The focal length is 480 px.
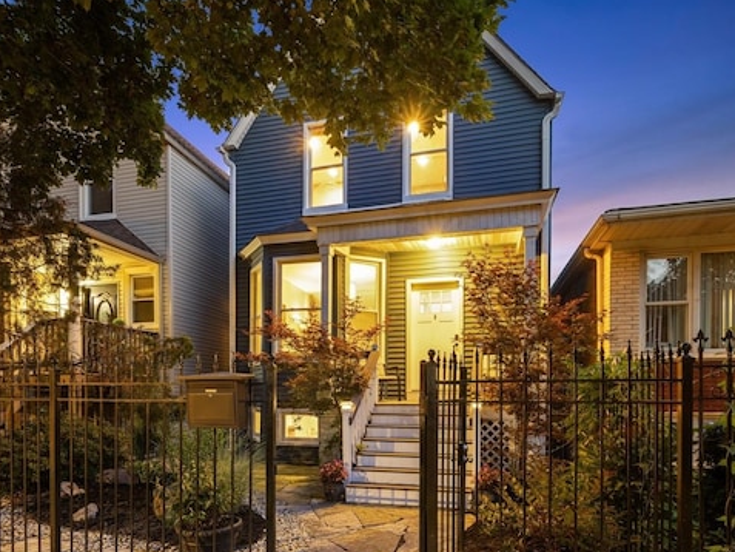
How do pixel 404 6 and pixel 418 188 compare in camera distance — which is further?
pixel 418 188

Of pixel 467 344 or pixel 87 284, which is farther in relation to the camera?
pixel 87 284

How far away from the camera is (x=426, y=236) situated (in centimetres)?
870

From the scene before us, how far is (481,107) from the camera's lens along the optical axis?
171 inches

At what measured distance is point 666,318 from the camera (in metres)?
8.18

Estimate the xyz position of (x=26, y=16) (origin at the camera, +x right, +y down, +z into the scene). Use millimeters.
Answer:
(-2959, -2257, 4076)

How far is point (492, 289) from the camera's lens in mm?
7591

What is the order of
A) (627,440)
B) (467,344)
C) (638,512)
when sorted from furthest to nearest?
1. (467,344)
2. (638,512)
3. (627,440)

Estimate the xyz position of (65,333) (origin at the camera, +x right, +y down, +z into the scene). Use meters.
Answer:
(-4.48, 0.85, 6.99)

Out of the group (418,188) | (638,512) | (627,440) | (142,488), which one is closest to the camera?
(627,440)

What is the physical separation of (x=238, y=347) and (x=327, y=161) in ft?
16.2

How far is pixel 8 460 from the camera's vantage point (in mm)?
6321

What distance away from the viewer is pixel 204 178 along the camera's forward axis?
1362cm

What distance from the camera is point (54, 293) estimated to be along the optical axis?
605 cm

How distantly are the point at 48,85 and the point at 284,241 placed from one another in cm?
628

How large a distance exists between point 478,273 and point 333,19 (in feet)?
15.7

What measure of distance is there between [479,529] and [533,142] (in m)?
7.89

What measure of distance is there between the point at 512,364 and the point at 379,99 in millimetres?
3221

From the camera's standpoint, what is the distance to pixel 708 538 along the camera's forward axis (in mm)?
3759

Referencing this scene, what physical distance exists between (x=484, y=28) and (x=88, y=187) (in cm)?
1185

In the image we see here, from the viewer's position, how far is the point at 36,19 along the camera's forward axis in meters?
4.08

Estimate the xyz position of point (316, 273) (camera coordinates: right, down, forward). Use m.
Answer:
(-1.15, -0.06, 10.76)

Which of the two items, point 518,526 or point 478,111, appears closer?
point 518,526
